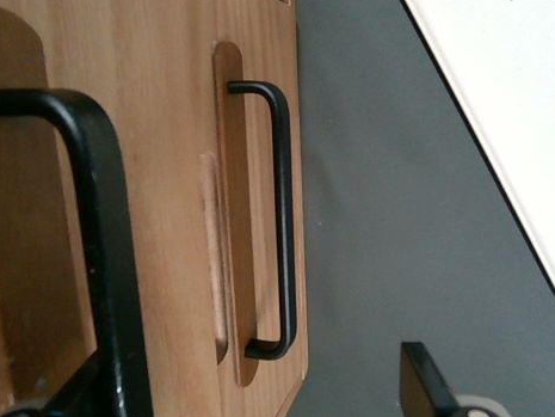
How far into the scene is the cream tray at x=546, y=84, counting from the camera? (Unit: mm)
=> 316 mm, roughly.
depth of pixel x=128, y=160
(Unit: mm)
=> Close to 183 mm.
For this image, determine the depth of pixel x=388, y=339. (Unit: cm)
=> It's about 41.1 cm away.
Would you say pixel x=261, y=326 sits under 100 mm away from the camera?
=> No
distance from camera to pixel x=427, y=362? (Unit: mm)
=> Pixel x=427, y=362 sits about 123 mm away.
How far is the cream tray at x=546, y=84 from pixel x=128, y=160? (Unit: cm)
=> I'd say 29.1 cm.
